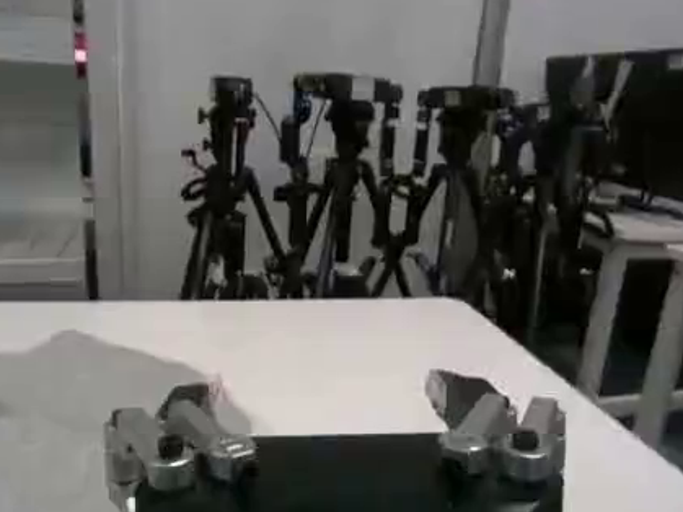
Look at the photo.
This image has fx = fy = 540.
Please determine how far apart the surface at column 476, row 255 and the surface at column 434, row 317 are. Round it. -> roughly 0.7 m
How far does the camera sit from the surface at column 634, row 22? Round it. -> roughly 1.9 m
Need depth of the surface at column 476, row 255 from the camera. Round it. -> roughly 1.3 m
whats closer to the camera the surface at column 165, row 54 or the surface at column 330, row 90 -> the surface at column 330, row 90
